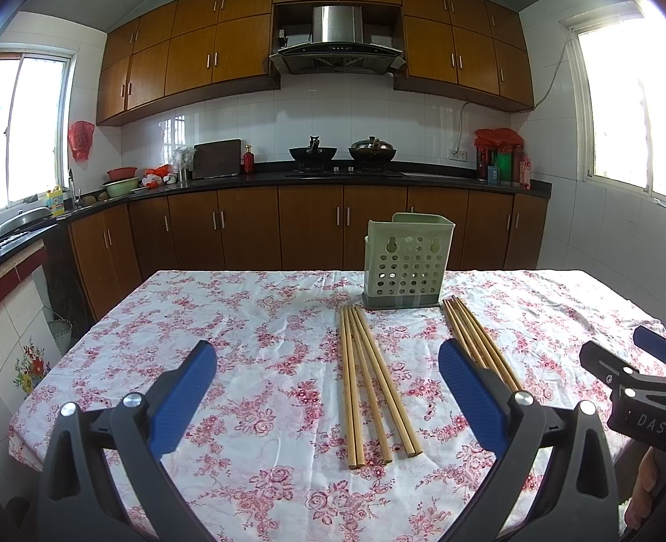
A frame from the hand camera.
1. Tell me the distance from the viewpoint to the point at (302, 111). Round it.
Around 1.8 m
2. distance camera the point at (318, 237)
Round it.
Around 1.6 m
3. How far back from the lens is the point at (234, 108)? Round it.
Around 1.8 m
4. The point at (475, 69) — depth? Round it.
Around 1.3 m
